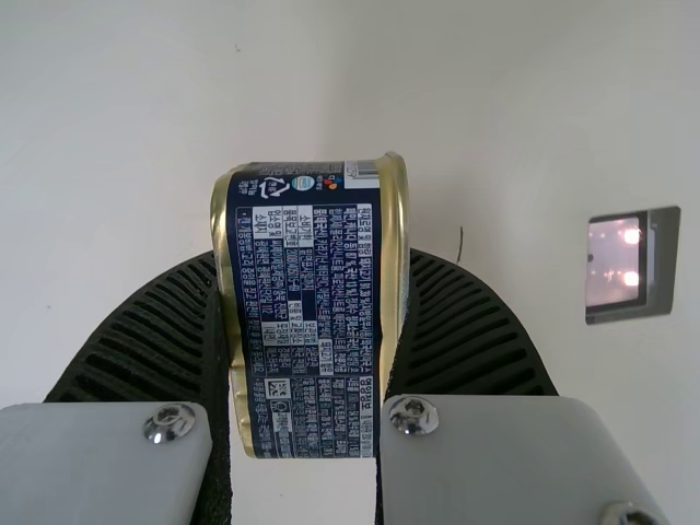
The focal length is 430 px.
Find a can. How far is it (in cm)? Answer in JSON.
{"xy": [310, 235], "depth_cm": 9.9}
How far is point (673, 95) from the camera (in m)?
0.209
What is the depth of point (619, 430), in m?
0.254
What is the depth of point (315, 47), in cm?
18.9
